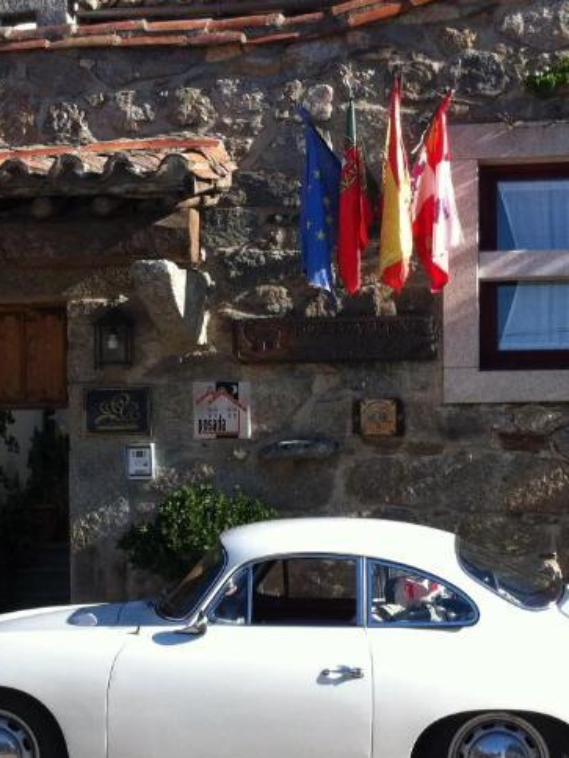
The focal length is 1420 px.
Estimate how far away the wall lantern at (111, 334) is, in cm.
818.0
